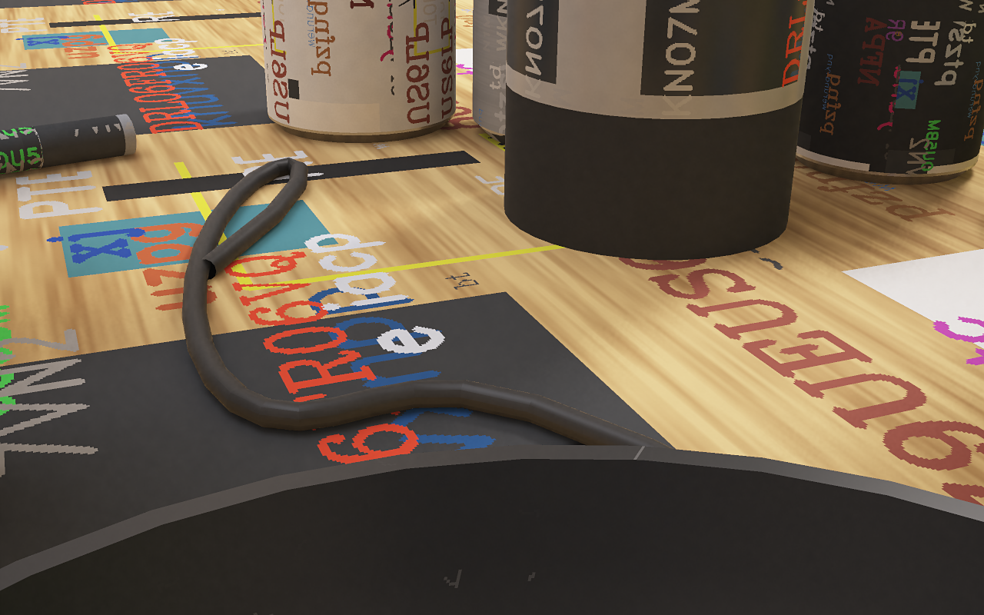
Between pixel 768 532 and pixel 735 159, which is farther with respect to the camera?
pixel 735 159

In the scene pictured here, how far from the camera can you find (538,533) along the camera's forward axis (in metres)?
0.124

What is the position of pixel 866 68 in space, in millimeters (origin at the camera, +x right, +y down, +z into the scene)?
(122, -78, 373)

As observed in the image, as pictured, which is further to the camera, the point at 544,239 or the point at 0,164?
the point at 0,164

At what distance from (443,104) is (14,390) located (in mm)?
231

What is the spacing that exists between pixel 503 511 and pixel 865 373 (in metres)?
0.157

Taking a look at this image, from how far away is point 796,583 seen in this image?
12.1 centimetres

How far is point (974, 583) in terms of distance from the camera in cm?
11.4

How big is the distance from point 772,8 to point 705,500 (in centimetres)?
20.9

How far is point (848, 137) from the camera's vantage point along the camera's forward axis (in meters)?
0.384

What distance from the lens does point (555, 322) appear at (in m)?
0.280

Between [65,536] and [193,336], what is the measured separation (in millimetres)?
70

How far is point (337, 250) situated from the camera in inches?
12.72

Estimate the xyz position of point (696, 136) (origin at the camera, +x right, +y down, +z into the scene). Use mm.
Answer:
(54, -46, 306)

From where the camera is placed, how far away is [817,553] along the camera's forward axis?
0.120 metres

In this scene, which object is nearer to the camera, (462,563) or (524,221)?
(462,563)

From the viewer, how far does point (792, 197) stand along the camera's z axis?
1.225 feet
